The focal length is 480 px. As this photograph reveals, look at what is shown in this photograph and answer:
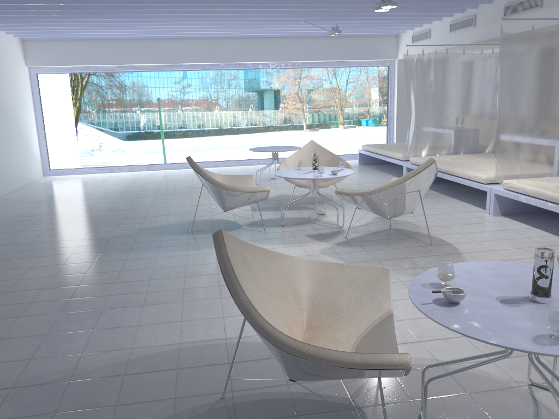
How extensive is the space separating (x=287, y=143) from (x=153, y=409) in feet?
32.1

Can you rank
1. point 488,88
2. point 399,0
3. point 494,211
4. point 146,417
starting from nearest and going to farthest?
point 146,417 → point 494,211 → point 399,0 → point 488,88

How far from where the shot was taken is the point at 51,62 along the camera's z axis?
8.71m

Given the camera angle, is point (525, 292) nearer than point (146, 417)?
Yes

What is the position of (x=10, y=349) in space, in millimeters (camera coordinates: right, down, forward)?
(-1443, 753, 2593)

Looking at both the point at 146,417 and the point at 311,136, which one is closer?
the point at 146,417

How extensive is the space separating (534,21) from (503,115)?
167 cm

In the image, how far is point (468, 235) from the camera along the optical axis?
4.44 meters

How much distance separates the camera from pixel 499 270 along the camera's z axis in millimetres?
2024

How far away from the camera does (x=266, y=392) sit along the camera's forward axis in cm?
214

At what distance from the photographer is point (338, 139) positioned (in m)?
11.7

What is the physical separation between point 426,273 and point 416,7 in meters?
5.78

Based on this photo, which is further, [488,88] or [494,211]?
[488,88]

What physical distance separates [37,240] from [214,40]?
5.67 metres

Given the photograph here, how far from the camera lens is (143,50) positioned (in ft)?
29.2

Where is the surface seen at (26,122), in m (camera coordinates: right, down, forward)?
(-4.44, -1.53, 8.50)

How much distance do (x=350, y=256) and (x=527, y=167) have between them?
8.23ft

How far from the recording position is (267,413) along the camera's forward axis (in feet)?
6.54

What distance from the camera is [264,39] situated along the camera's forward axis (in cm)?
922

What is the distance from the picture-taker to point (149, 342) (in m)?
2.62

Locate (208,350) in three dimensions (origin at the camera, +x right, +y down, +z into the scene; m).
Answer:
(-0.37, 0.73, 2.52)

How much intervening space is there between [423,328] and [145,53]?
789cm

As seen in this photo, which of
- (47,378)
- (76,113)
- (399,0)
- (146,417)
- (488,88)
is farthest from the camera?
(76,113)
